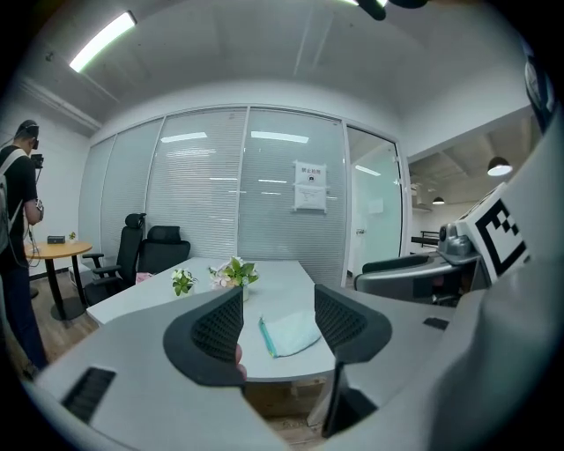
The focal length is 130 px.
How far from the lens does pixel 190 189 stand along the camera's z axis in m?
1.137

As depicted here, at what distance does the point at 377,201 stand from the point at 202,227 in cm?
228.9

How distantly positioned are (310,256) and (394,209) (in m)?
1.419

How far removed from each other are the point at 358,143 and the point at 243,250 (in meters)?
1.902

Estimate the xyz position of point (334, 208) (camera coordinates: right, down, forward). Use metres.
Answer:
(0.550, -0.143, 1.294)

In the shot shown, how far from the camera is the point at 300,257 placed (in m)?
1.253

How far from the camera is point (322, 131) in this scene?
1.292 meters

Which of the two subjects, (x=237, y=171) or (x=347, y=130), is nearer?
(x=237, y=171)

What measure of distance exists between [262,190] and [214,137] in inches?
30.77

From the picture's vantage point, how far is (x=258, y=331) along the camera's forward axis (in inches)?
14.36

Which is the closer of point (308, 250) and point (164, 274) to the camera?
point (164, 274)

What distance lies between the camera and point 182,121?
1122 millimetres

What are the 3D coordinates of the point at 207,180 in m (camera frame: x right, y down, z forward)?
(-0.703, -0.408, 1.158)

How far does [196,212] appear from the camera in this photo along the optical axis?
44.91 inches

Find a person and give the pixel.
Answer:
[18, 221]

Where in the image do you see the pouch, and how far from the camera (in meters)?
(291,334), 0.359 meters

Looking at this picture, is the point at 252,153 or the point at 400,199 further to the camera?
the point at 400,199

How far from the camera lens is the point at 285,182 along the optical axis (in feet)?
4.089

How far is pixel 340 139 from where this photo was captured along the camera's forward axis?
51.74 inches
